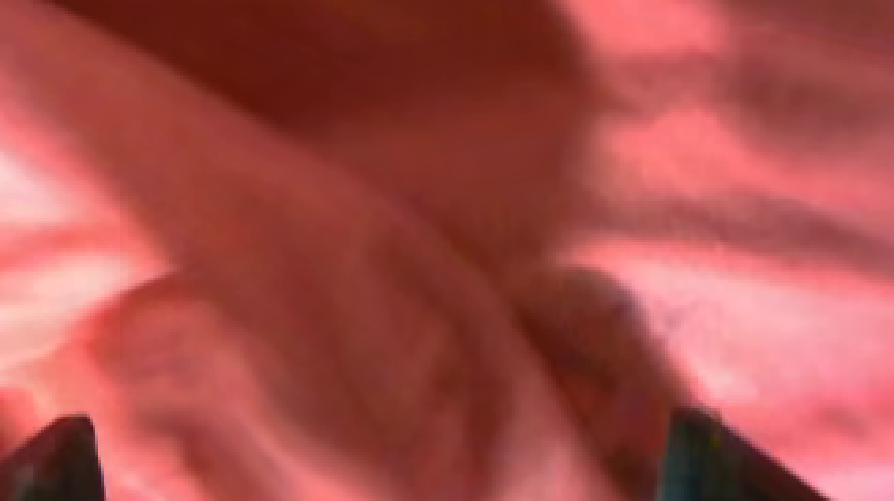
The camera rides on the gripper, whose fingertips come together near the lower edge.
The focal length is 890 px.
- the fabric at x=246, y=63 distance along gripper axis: 0.075 m.
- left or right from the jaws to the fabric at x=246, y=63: Left.
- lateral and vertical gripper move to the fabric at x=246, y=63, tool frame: Left by 0.022 m / up by 0.022 m.
